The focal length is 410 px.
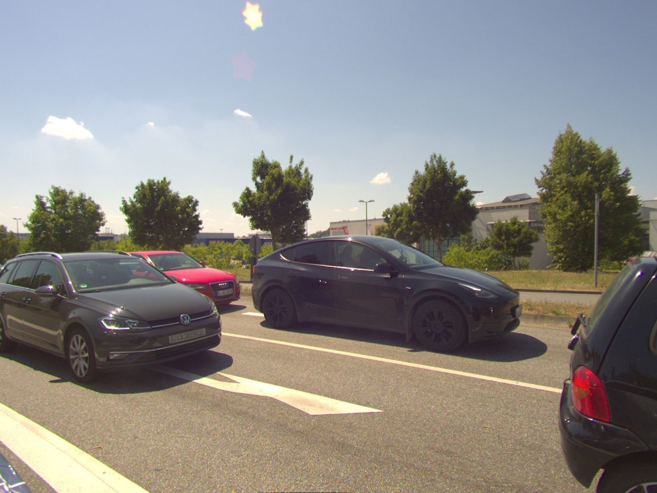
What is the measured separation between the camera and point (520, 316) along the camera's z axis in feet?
19.1

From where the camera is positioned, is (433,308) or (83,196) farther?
(83,196)

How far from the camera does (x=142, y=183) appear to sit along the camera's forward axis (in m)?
36.8

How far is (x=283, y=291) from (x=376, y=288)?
74.2 inches

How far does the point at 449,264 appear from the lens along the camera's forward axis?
7.00 m

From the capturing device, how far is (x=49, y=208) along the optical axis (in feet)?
131

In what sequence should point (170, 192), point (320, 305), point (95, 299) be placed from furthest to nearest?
point (170, 192) > point (320, 305) > point (95, 299)

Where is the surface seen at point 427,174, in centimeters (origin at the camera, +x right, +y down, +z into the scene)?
(697, -491, 2927)

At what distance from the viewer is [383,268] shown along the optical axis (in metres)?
7.30

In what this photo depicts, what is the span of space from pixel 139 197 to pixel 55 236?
439 inches

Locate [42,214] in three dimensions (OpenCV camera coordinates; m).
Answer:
(-27.54, -3.02, 38.12)

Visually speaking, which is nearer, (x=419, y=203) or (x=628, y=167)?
(x=628, y=167)

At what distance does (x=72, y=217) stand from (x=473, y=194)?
36441 mm

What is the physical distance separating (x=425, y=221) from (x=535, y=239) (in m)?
16.0

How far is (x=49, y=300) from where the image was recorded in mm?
5012

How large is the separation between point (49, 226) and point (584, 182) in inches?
1703

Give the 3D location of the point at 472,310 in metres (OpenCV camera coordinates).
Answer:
(1.90, 0.82, 5.53)

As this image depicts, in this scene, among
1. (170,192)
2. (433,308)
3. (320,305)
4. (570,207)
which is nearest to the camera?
(433,308)

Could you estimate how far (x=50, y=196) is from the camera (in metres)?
39.7

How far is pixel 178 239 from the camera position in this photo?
127 ft

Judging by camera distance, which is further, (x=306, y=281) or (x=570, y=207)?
(x=570, y=207)

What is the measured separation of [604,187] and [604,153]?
202 cm

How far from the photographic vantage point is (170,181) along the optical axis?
39.1 m
